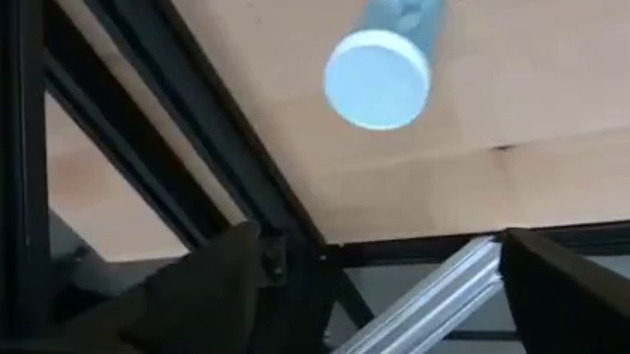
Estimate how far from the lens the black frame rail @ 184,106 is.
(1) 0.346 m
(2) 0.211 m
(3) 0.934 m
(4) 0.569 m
2
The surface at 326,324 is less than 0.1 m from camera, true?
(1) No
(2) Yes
1
